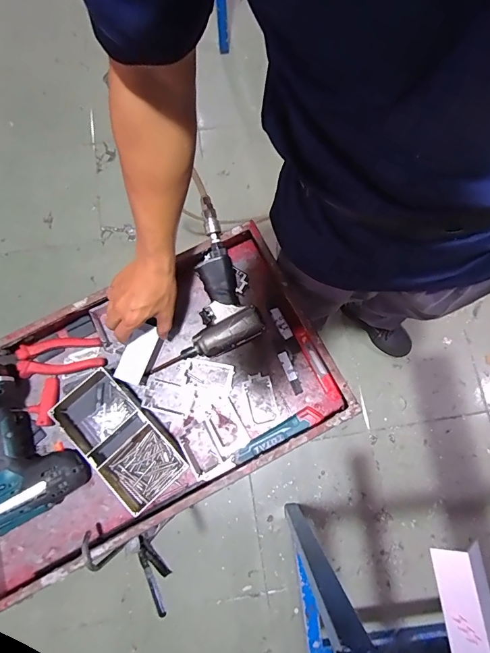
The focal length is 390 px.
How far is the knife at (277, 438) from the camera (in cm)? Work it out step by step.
Edges: (232, 460), (319, 412)
Real span parallel to the image plane ≈ 15.5 cm
Span in the image = sqrt((319 - 232)^2 + (460 - 412)^2) = 99 px
Depth = focal length * real span / span in the image = 390 * 15.5 / 99 = 61.1 cm
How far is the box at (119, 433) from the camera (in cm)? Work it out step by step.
Edges: (74, 387), (163, 492)
Real span parallel to the image plane ≈ 21.0 cm
Span in the image = sqrt((163 - 74)^2 + (492 - 387)^2) = 138 px
Depth = focal length * real span / span in the image = 390 * 21.0 / 138 = 59.3 cm
